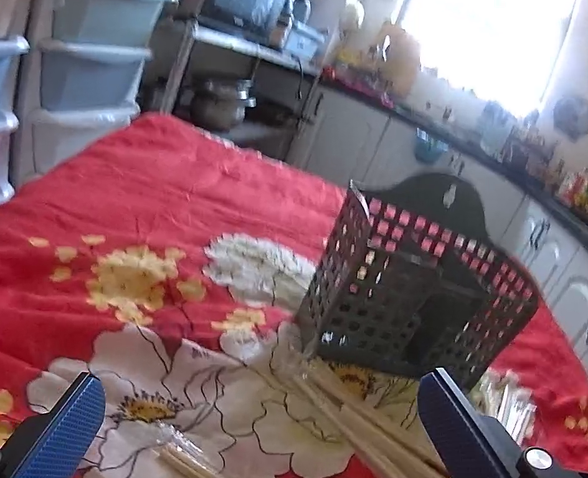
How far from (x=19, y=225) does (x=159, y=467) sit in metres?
0.234

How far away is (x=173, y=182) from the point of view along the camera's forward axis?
450 millimetres

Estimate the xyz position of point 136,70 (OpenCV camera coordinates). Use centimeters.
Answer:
(-38.6, -43.7, 85.2)

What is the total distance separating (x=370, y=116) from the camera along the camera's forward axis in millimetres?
1916

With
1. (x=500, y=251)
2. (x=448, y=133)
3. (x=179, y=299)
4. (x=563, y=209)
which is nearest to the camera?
(x=179, y=299)

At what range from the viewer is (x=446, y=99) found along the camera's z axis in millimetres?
2246

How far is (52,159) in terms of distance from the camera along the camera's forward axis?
29.43 inches

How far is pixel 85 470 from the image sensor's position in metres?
0.139

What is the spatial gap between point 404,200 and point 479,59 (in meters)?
2.479

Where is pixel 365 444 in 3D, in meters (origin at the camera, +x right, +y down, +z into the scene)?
(0.049, 0.130, 0.220)

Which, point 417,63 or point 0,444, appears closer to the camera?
point 0,444

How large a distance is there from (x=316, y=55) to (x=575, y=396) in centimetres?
205.5

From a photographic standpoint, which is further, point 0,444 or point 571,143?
point 571,143

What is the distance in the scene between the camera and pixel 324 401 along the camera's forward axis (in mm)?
241

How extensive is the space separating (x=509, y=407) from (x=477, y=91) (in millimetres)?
2432

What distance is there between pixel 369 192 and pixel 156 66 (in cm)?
128.8

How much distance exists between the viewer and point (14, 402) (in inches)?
5.83

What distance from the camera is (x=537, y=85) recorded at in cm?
204.7

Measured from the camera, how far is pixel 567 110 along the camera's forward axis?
1921 millimetres

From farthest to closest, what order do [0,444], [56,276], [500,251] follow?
[500,251] → [56,276] → [0,444]

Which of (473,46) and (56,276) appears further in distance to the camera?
(473,46)

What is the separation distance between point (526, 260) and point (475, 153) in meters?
0.635

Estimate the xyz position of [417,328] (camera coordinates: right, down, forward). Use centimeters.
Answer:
(9.5, 6.6, 27.7)
